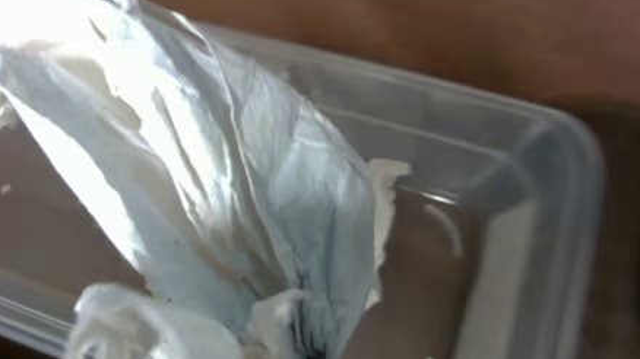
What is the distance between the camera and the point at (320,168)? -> ~96 millimetres
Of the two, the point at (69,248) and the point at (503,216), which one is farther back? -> the point at (69,248)
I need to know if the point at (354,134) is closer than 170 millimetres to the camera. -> nope
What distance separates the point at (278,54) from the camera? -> ~186 millimetres
